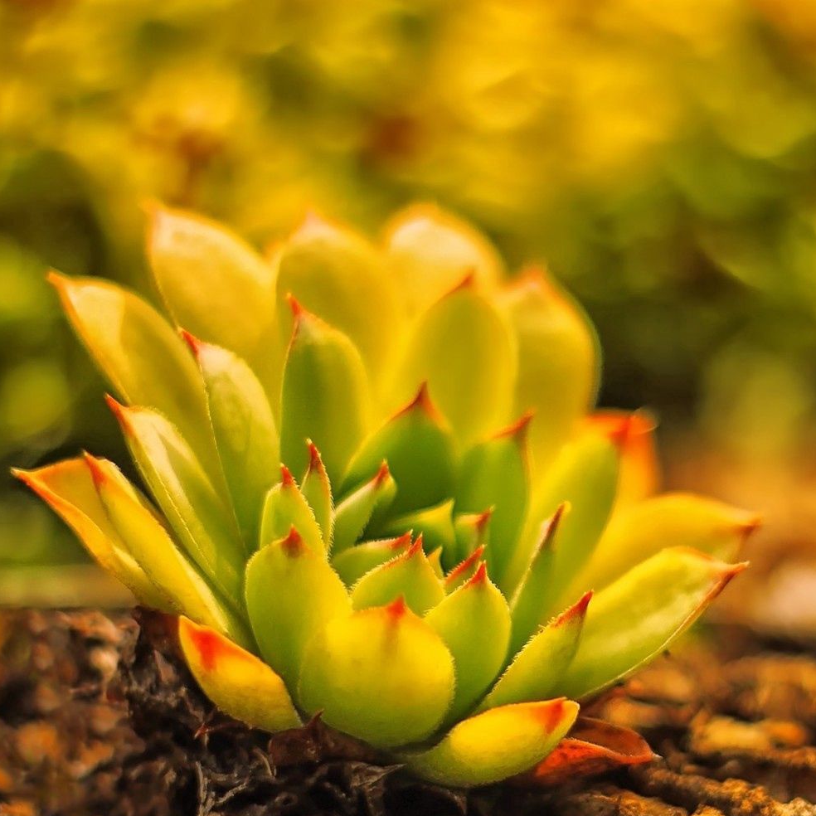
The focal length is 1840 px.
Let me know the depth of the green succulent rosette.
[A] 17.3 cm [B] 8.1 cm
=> A
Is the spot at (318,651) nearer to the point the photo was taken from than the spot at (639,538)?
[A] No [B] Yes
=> B
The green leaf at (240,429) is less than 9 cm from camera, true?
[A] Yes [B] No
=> B
